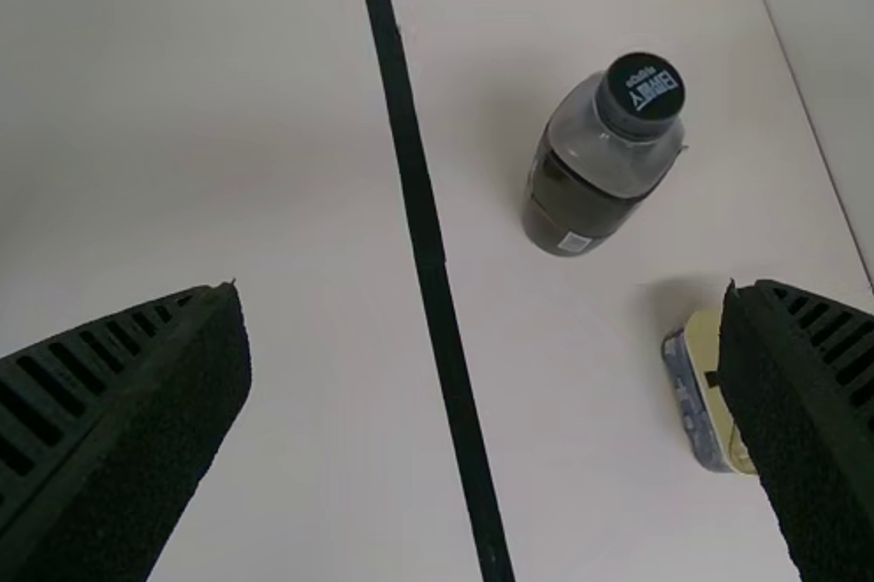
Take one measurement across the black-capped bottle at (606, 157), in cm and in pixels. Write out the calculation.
Physical size: about 6.4 cm
Opposite edges: (555, 113), (650, 194)
Size in pixels = sqrt((650 - 555)^2 + (194 - 113)^2) = 125 px
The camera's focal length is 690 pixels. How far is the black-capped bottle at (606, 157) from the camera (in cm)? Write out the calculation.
Distance = focal length * physical size / size in pixels = 690 * 6.4 / 125 = 35.3 cm
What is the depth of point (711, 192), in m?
0.503
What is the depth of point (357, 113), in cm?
47.0
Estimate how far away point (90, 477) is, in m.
0.071
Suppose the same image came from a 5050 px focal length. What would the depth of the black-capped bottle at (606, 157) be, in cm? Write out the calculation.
Distance = focal length * physical size / size in pixels = 5050 * 6.4 / 125 = 258.6 cm
